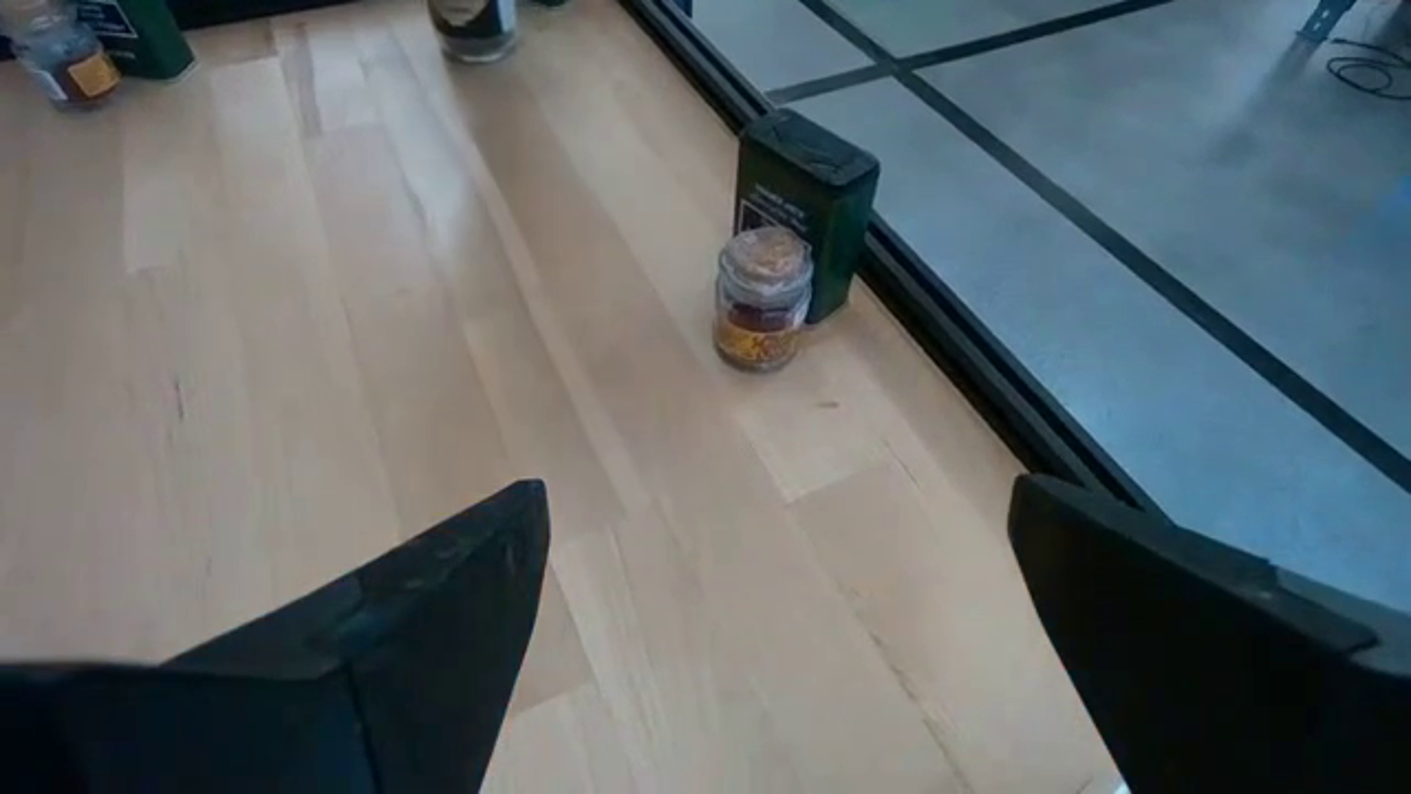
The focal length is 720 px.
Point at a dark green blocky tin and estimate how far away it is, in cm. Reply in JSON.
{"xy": [805, 177], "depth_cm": 29.2}
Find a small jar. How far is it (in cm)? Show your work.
Location: (766, 265)
Opposite edges: (756, 371), (768, 228)
Apparent size = sqrt((768 - 756)**2 + (371 - 228)**2) = 144 px
True size ~ 6.3 cm
Distance from the camera = focal length * true size / apparent size = 720 * 6.3 / 144 = 31.5 cm
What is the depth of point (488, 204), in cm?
39.6
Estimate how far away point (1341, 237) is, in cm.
173.4
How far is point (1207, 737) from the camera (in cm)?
7.0
